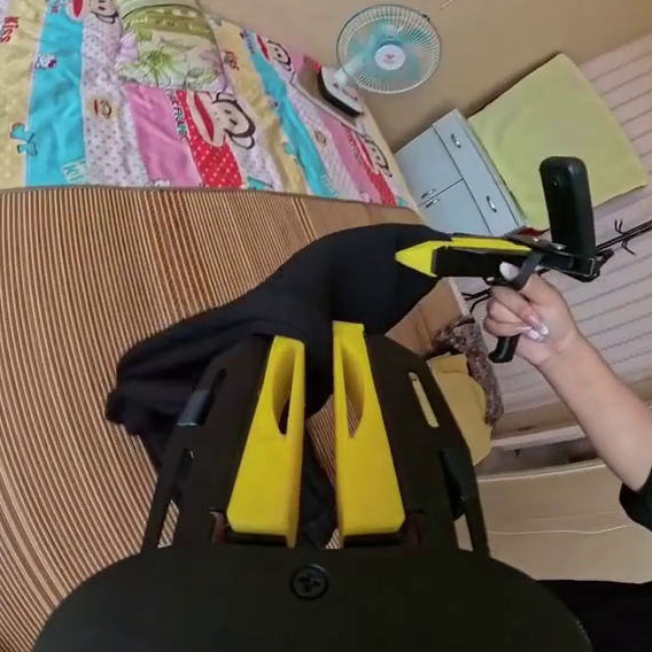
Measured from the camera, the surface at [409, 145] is 75.8 inches away.
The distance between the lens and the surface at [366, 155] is 41.0 inches.
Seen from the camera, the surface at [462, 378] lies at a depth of 30.3 inches.
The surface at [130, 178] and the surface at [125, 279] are 7.4 inches apart.
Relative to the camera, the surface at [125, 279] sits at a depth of 15.7 inches.
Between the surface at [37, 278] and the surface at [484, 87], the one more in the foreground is the surface at [37, 278].
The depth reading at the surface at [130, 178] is 17.4 inches.
